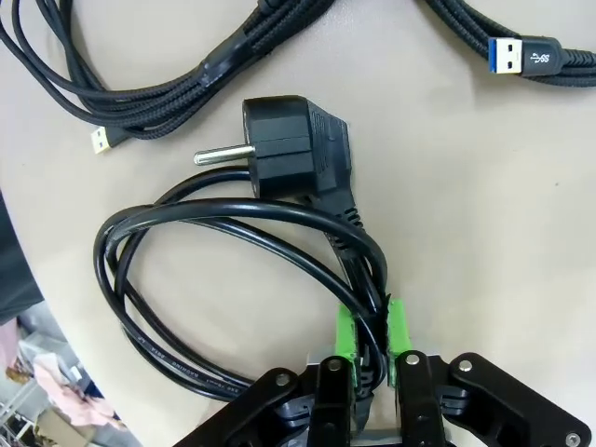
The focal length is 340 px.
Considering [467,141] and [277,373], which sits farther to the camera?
[467,141]

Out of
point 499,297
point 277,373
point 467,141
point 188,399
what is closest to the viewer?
point 277,373

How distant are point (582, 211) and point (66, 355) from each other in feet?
7.69

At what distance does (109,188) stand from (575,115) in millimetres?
235

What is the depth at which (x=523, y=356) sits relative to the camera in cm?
15.7

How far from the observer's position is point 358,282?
131 millimetres

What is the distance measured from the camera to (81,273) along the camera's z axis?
19.5cm

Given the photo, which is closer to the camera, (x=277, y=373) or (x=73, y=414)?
(x=277, y=373)

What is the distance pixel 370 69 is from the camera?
120 millimetres

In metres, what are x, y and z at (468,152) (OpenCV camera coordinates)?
(0.070, -0.032, 0.125)

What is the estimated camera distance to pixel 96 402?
1701 millimetres

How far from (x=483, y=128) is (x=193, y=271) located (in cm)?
15.6

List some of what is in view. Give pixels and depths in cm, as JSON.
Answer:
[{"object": "beige table", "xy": [484, 242], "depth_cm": 13.8}]

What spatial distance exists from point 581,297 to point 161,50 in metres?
0.25

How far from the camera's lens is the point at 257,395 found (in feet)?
0.30

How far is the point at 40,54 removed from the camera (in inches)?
5.44

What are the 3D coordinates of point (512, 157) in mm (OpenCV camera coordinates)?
(91, -30, 121)

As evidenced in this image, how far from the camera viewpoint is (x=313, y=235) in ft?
0.49
